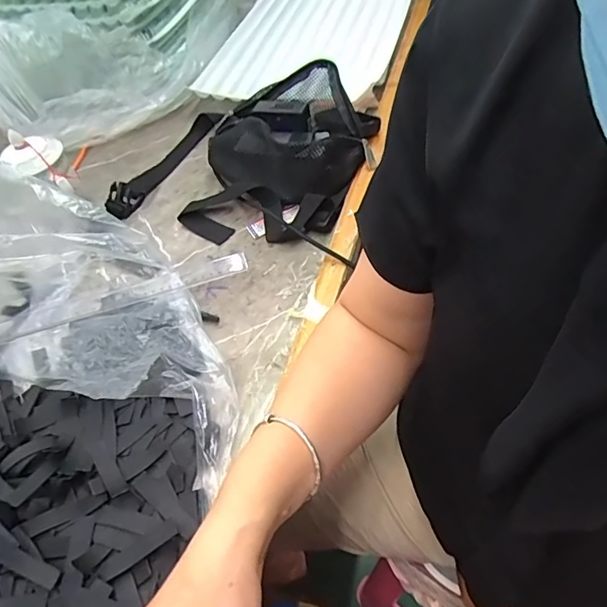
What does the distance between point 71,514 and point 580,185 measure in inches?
17.15

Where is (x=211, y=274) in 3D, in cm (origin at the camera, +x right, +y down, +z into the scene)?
(-11.0, -3.5, 57.6)

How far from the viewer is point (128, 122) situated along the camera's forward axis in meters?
0.796

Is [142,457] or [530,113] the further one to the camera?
[142,457]

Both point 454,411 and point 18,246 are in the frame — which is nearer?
point 454,411

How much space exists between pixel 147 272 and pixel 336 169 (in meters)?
0.277

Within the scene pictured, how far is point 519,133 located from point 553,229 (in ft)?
0.149

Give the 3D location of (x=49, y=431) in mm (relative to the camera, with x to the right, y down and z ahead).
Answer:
(-241, 121, 454)

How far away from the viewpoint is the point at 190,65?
86.5 cm

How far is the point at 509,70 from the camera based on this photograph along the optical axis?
212 mm

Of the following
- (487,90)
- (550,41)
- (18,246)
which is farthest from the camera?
(18,246)

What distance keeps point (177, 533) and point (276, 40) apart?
34.04 inches

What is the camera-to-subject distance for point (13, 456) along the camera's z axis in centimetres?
42.6

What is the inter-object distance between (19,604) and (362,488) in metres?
0.312

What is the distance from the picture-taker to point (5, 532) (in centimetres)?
38.6

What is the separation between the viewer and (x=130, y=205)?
2.206 ft

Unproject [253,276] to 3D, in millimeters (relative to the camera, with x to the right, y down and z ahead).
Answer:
(-59, -32, 572)

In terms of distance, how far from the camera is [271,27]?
0.933 metres

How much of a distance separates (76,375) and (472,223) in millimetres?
406

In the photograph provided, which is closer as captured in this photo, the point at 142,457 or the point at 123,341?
the point at 142,457

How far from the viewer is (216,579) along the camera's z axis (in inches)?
10.32

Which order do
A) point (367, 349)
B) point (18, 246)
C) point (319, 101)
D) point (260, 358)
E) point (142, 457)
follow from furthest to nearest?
point (319, 101), point (18, 246), point (260, 358), point (142, 457), point (367, 349)

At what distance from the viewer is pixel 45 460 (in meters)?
0.429
